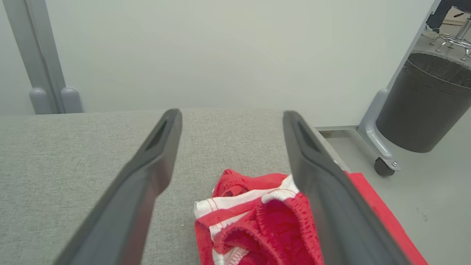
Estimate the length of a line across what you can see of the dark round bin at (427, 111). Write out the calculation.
True size ≈ 39.7 cm
Endpoints: (406, 149), (456, 61)
Size in pixels = √((456 - 406)² + (149 - 61)²) = 101 px
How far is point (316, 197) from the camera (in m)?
0.075
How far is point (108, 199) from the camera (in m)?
0.066
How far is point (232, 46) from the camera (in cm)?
65.8
